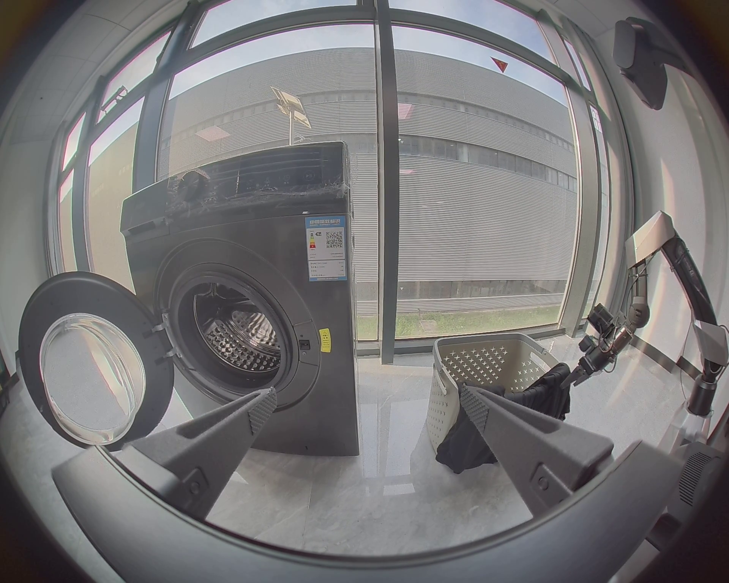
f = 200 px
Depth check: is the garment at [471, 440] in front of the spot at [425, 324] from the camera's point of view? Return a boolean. true
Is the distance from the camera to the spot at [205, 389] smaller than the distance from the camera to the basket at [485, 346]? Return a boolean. true
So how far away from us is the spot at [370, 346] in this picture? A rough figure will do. approx. 111cm
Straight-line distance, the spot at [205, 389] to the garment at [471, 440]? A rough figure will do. approx. 71cm
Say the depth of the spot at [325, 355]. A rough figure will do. approx. 39cm
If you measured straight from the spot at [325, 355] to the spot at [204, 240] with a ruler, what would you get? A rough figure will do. approx. 33cm
